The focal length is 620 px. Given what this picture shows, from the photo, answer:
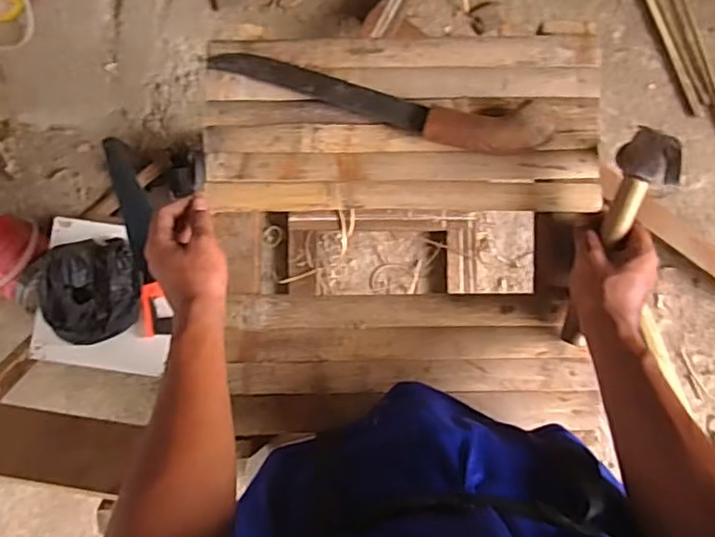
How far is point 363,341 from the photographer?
63.1 cm

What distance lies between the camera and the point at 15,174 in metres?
1.403

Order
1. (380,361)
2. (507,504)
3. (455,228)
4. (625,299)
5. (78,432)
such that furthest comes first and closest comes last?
(455,228) > (78,432) > (380,361) > (625,299) > (507,504)

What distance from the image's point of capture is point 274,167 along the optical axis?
0.651 m

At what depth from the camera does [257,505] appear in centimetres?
50.7

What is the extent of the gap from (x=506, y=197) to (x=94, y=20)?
118.0 cm

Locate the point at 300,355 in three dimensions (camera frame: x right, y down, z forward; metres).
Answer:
(-0.058, 0.088, 0.630)

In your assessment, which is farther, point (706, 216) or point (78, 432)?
point (706, 216)

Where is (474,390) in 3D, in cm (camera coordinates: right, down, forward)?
(11.9, 12.3, 63.1)

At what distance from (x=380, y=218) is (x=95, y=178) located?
65.3cm

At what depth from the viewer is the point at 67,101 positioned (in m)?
1.410

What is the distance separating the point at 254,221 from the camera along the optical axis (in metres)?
0.651

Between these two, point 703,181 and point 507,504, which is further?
point 703,181

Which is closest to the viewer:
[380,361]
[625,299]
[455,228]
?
[625,299]

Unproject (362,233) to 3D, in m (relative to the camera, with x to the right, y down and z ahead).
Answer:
(0.011, -0.078, 1.397)

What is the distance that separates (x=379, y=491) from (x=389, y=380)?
208 millimetres

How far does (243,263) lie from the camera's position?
649mm

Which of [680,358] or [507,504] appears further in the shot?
[680,358]

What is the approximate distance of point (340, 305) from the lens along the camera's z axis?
24.92 inches

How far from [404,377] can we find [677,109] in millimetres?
1130

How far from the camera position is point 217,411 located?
0.472m

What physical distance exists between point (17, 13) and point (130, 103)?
11.65 inches

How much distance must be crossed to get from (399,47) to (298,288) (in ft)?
2.510
